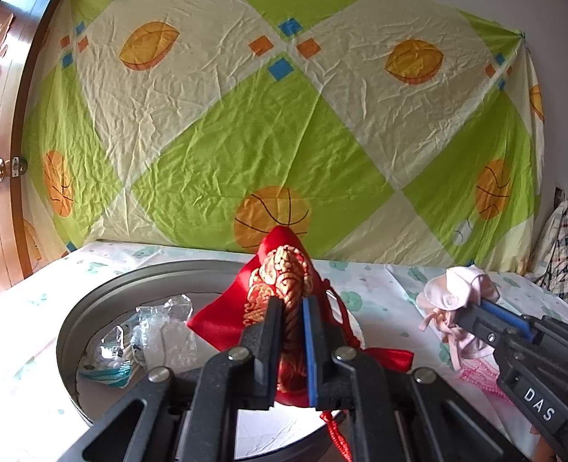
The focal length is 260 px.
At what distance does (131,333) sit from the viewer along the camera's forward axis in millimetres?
188

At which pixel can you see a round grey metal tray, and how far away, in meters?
(89, 309), 0.201 meters

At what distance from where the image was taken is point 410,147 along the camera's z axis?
45.6 centimetres

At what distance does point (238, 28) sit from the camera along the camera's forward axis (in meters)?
0.39

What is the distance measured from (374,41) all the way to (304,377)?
1.853ft

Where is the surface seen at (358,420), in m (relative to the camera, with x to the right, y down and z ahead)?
(0.018, 0.048, 0.050)

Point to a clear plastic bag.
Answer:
[161, 330]

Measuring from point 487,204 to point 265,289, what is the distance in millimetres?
645

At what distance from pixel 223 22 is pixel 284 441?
0.63 metres

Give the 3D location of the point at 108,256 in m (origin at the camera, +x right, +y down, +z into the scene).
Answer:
(-0.370, 0.051, 0.448)

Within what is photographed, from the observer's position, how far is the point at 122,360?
0.507 ft

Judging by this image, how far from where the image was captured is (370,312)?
351 millimetres

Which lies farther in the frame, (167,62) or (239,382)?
(167,62)

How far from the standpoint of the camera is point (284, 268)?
0.13 metres

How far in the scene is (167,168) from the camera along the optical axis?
459 millimetres

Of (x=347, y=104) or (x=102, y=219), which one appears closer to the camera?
(x=347, y=104)

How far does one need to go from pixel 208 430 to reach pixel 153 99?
544 millimetres

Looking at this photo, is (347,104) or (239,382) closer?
(239,382)

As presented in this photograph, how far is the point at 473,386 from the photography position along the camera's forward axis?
0.18 m
